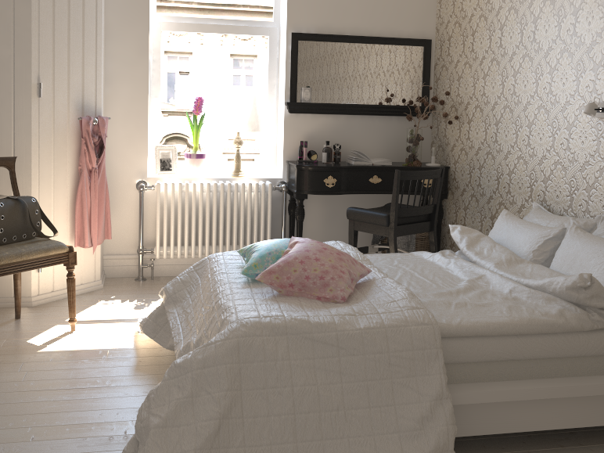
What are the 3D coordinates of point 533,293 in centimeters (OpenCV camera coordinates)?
(89, 25, 269)

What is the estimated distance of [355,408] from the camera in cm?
225

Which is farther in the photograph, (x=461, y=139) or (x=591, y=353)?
(x=461, y=139)

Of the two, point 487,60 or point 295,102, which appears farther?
point 295,102

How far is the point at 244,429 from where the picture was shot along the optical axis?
7.07 feet

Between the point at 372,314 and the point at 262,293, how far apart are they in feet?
1.53

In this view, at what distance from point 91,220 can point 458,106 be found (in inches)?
99.8

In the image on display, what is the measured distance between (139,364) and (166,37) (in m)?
2.55

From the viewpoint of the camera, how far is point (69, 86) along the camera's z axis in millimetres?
4105

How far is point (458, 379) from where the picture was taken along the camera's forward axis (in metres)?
2.43

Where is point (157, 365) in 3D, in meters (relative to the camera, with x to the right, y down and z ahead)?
(-0.67, 0.64, 3.26)

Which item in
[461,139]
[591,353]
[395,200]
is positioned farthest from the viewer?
[461,139]

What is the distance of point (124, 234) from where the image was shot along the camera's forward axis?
479 cm

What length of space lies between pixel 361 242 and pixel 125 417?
275 cm

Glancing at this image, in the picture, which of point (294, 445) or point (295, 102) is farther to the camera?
point (295, 102)

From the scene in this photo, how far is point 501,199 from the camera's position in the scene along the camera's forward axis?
13.6 ft

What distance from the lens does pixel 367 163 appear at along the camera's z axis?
15.7ft

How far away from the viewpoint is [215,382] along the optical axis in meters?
2.17

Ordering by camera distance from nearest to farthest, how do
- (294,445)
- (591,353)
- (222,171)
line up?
(294,445)
(591,353)
(222,171)

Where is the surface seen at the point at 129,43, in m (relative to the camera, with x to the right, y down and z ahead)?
(-1.17, -1.24, 4.57)

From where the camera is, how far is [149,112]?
493cm

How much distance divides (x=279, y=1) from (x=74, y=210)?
83.7 inches

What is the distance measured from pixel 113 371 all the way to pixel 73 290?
67 centimetres
